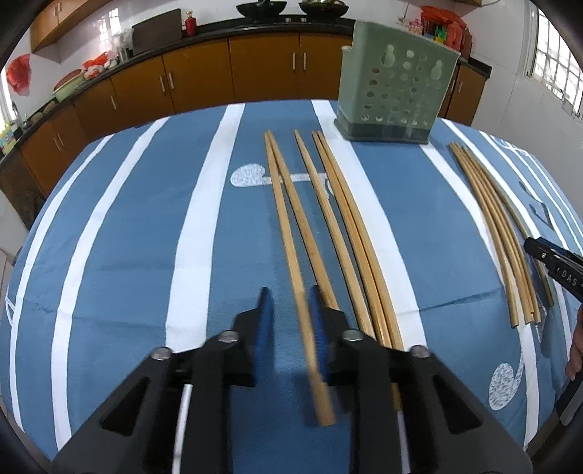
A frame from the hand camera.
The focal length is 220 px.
- Tell me the depth offset from the green perforated utensil holder at (394, 83) to the spot at pixel (150, 137).
A) 8.3 centimetres B) 15.1 centimetres
- A
- Which is farther from the spot the photo was taken from, the spot at pixel (414, 96) or the blue-and-white striped tablecloth at (128, 237)?
A) the spot at pixel (414, 96) B) the blue-and-white striped tablecloth at (128, 237)
- A
- Say which is more distant from the camera: the spot at pixel (184, 337) or the spot at pixel (268, 43).
A) the spot at pixel (268, 43) B) the spot at pixel (184, 337)
- A
- Estimate the camera's range to the spot at pixel (183, 366).
A) 6.6 centimetres B) 4.7 centimetres
- A
- What is the distance between the camera and the spot at pixel (327, 275)?
A) 21.7 centimetres B) 13.9 centimetres
- B
- Tell me how far into the scene the spot at pixel (273, 43) sits, measured from the camera.
A) 234.0 centimetres B) 143.6 centimetres C) 54.0 centimetres D) 88.1 centimetres
- D
- What's the 3D distance the blue-and-white striped tablecloth at (128, 237) to the green perforated utensil holder at (394, 83)?
A) 50.0 centimetres B) 30.1 centimetres C) 18.2 centimetres
- B
- Now find how far the spot at pixel (414, 96) is from the spot at pixel (268, 43).
A) 203.1 centimetres B) 114.7 centimetres
- B
